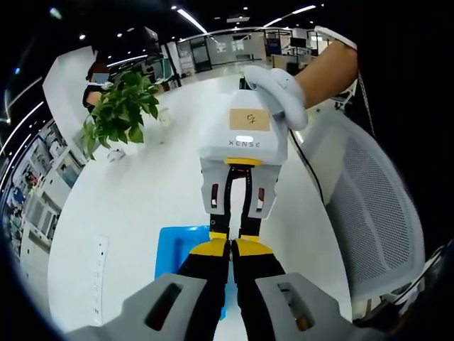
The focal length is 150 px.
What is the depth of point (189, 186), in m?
0.39
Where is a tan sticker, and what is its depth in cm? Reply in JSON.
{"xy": [243, 118], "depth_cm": 9.2}
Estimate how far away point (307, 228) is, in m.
0.26
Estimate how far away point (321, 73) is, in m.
0.15
